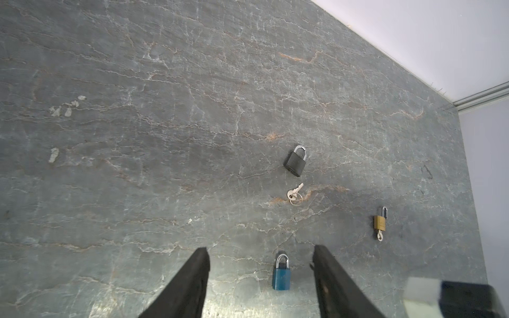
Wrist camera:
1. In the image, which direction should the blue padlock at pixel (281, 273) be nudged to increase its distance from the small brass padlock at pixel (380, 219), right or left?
left
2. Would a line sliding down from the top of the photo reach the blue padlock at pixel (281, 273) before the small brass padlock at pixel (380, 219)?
no
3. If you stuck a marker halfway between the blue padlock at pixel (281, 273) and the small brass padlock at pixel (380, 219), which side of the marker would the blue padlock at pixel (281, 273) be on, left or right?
left
